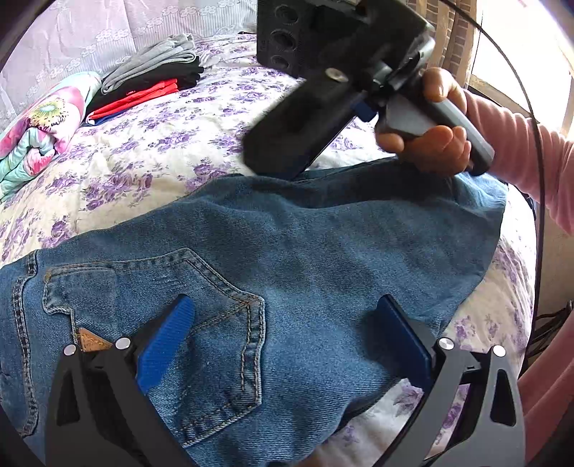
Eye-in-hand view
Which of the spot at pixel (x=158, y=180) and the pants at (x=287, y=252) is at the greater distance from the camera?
spot at pixel (x=158, y=180)

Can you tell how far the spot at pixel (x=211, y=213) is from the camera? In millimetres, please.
122

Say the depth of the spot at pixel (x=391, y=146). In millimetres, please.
114

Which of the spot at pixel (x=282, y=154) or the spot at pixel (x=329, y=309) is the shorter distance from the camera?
spot at pixel (x=282, y=154)

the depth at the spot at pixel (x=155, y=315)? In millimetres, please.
91

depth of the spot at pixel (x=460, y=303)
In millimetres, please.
108

